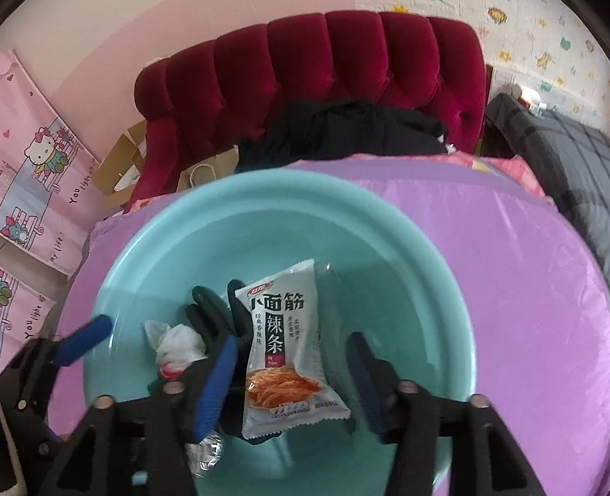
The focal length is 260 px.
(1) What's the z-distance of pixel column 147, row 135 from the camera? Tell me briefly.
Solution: It's roughly 76.2 centimetres from the lens.
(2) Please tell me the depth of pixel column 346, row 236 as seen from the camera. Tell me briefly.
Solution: 17.5 centimetres, roughly.
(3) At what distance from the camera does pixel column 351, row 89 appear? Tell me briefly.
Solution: 68.0 centimetres, roughly.
